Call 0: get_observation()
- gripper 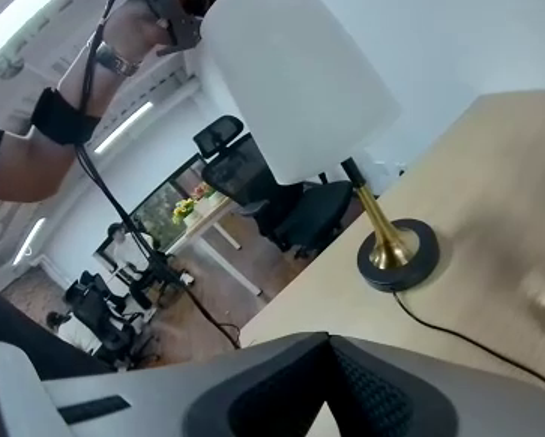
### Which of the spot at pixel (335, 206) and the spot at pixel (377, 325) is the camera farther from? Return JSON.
{"value": "spot at pixel (335, 206)"}

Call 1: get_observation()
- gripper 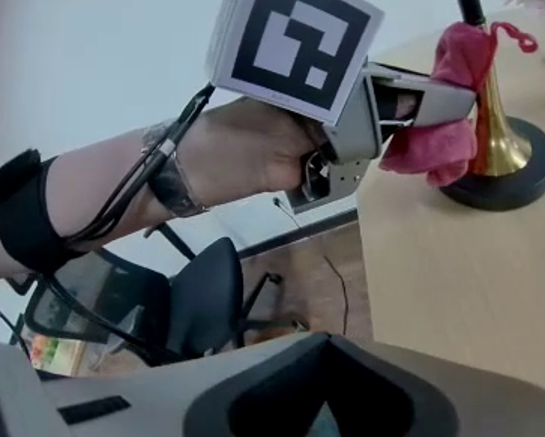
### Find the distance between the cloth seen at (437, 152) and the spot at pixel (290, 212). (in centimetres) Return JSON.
{"value_cm": 111.4}

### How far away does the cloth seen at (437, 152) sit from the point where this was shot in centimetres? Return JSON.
{"value_cm": 14.2}

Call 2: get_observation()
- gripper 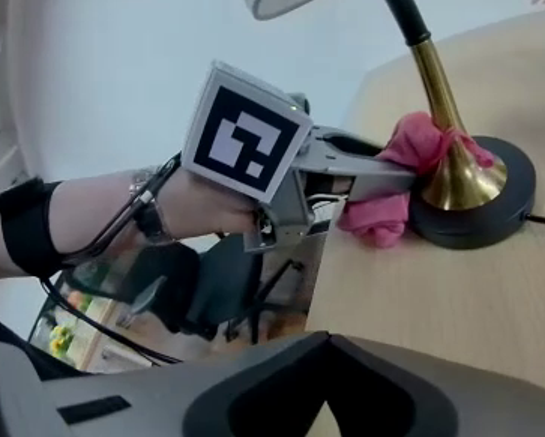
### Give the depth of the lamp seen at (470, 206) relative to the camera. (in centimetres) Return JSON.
{"value_cm": 14.0}

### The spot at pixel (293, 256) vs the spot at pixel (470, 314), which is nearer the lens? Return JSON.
{"value": "spot at pixel (470, 314)"}

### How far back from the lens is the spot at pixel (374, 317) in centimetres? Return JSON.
{"value_cm": 17.2}

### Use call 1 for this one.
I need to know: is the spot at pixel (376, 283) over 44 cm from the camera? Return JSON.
{"value": false}

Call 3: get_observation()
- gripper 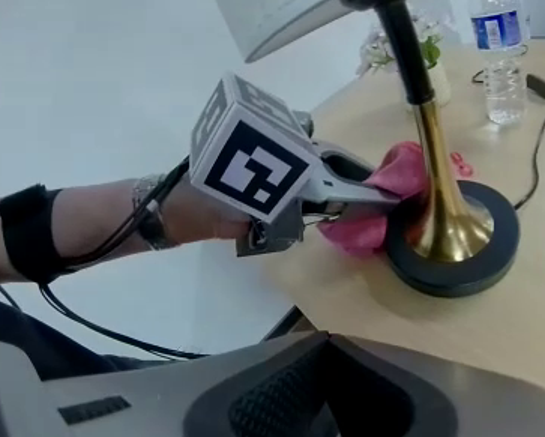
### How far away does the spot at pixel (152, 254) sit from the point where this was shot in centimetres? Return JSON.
{"value_cm": 74.4}

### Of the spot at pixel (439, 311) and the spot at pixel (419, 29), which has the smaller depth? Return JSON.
{"value": "spot at pixel (439, 311)"}

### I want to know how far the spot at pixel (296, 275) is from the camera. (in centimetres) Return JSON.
{"value_cm": 28.0}

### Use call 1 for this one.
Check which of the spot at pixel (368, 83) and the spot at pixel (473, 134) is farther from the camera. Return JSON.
{"value": "spot at pixel (473, 134)"}

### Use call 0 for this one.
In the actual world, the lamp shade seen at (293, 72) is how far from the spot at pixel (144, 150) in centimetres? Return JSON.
{"value_cm": 464.6}

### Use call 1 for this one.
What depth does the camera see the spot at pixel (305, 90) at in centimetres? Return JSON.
{"value_cm": 10.0}

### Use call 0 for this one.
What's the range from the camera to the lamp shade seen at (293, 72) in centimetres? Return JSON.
{"value_cm": 16.7}

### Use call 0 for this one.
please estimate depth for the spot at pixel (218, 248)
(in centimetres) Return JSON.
{"value_cm": 320.0}

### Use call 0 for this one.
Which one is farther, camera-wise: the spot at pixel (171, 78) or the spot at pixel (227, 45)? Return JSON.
{"value": "spot at pixel (171, 78)"}

